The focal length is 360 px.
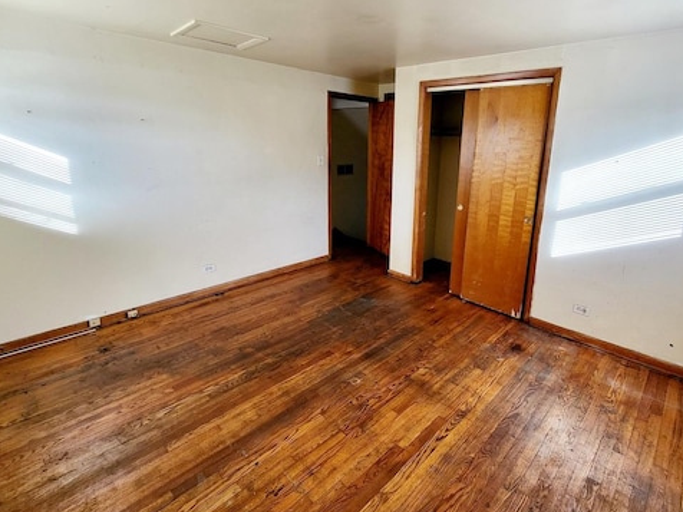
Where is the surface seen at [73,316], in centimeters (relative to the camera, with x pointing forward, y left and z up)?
(306, 204, -44)

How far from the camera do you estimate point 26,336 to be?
2892 mm

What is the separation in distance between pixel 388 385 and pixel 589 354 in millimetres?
1587

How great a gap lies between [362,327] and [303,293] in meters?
0.92

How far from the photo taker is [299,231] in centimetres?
432

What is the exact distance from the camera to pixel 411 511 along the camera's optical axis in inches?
63.4

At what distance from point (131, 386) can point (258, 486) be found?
1215 millimetres

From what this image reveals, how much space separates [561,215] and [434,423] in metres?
1.87

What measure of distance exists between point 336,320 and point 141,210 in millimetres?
1904

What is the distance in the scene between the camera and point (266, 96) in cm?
361

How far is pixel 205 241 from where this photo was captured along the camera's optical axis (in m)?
3.62

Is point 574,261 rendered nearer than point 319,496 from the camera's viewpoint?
No

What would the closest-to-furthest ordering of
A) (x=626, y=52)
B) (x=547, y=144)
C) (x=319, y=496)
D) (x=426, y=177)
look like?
(x=319, y=496), (x=626, y=52), (x=547, y=144), (x=426, y=177)

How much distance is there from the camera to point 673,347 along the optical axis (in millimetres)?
2299

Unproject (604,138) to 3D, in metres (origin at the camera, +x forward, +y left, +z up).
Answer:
(2.32, -1.91, 0.86)

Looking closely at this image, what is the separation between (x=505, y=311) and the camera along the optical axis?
127 inches

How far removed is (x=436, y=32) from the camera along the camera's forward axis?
88.9 inches

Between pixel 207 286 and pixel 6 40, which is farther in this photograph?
pixel 207 286

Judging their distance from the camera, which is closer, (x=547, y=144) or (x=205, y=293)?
(x=547, y=144)

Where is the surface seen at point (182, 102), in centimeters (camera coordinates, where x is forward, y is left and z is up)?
(314, 135, 135)

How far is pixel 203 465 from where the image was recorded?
74.8 inches

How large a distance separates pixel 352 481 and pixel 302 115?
3.44m

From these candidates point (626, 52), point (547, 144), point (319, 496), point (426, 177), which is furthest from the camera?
point (426, 177)
